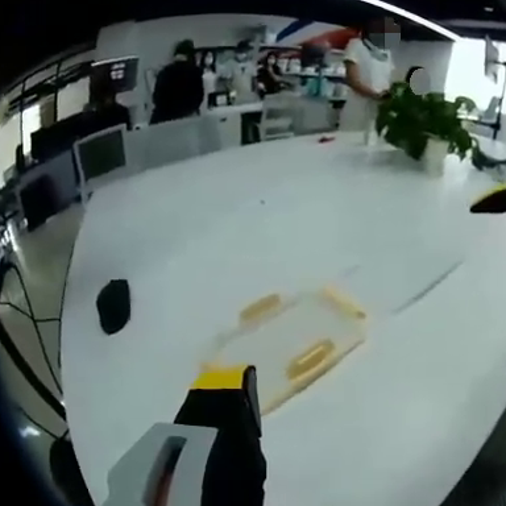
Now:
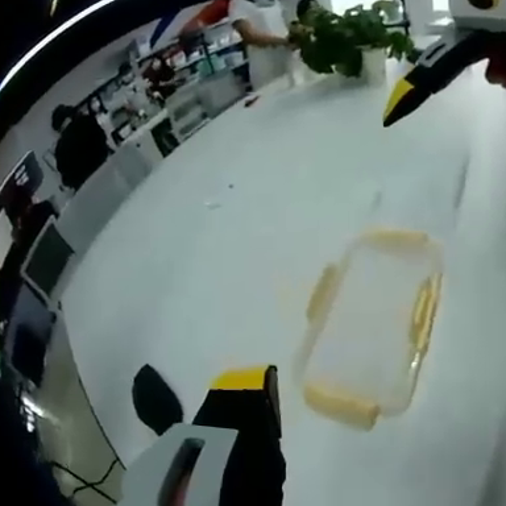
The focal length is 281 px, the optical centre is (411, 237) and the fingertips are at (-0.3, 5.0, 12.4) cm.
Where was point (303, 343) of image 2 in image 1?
[228, 332]
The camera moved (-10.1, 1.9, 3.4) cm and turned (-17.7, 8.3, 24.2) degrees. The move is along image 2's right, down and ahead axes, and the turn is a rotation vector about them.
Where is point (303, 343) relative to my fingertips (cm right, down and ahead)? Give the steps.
Match in image 1: (228, 332)
Lens distortion: too large to triangulate
Depth ≈ 23.9 cm
Right of the camera ≈ -10.3 cm
Down from the camera ≈ 10.0 cm
Offset = (right, down, depth) − fingertips = (-10.3, 10.0, 23.9) − (-0.3, 5.0, 12.4) = (-10.0, 5.0, 11.5) cm
Is that point where the fingertips would close? no
